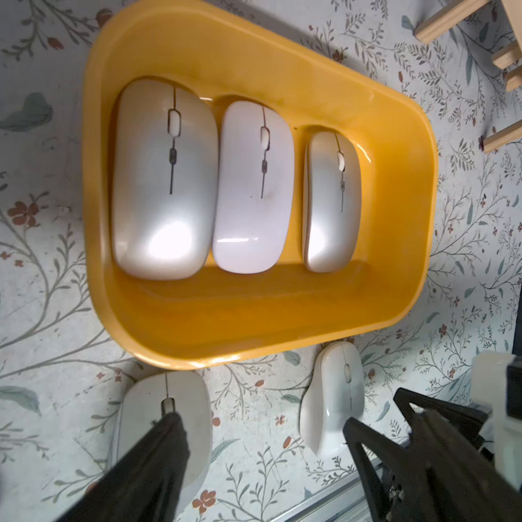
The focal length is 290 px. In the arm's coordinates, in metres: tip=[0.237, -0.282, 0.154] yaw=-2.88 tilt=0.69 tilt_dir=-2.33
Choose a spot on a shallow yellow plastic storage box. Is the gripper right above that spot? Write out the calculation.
Shallow yellow plastic storage box: pixel (214, 318)
Where the gripper would land: (212, 344)
Error right in the image ~ 0.012 m
Error up in the image ~ 0.004 m
Image right, in the arm's axes = (cos(yaw), sin(yaw)) = (cos(-2.88), sin(-2.88)) = (-0.966, -0.259)
Image up, in the arm's axes = (-sin(yaw), cos(yaw)) = (0.259, -0.966)
Move = error right * image right + error up * image up = 0.012 * (-0.966, -0.259) + 0.004 * (0.259, -0.966) = (-0.011, -0.007) m
New position = tip + move = (0.237, -0.282) + (-0.011, -0.007) = (0.226, -0.289) m
Length of the move = sqrt((-0.011)**2 + (-0.007)**2) = 0.013 m
Lined up (within 0.02 m)? 0.013 < 0.02, so yes
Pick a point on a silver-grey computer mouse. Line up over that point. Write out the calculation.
Silver-grey computer mouse: pixel (165, 182)
Where the gripper would land: (212, 344)
Error right in the image ~ -0.014 m
Error up in the image ~ 0.083 m
Image right, in the arm's axes = (cos(yaw), sin(yaw)) = (cos(-2.88), sin(-2.88)) = (-0.966, -0.259)
Image up, in the arm's axes = (-sin(yaw), cos(yaw)) = (0.259, -0.966)
Move = error right * image right + error up * image up = -0.014 * (-0.966, -0.259) + 0.083 * (0.259, -0.966) = (0.035, -0.077) m
New position = tip + move = (0.237, -0.282) + (0.035, -0.077) = (0.272, -0.359) m
Length of the move = sqrt(0.035**2 + (-0.077)**2) = 0.085 m
Lined up before the move (within 0.02 m)? 0.085 >= 0.02, so no
